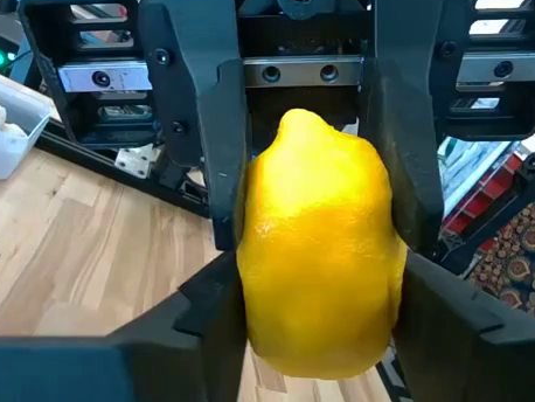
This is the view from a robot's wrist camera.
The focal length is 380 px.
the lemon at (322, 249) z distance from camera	3.1 inches
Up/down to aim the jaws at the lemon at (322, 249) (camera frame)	up
